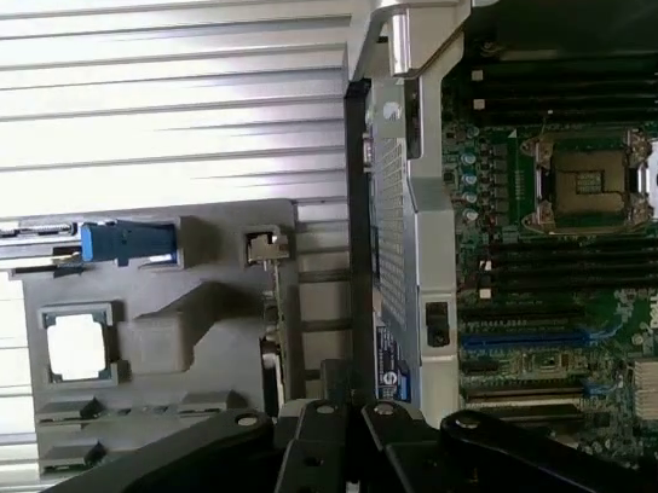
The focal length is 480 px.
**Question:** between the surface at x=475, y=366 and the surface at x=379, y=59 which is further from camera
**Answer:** It would be the surface at x=475, y=366.

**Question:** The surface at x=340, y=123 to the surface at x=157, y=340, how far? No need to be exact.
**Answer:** roughly 22 cm

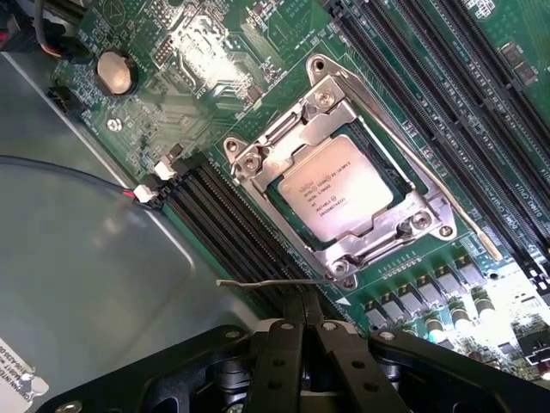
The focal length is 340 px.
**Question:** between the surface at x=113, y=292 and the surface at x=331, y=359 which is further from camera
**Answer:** It would be the surface at x=113, y=292.

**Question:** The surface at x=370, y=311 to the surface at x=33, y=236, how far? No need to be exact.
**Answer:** roughly 16 cm

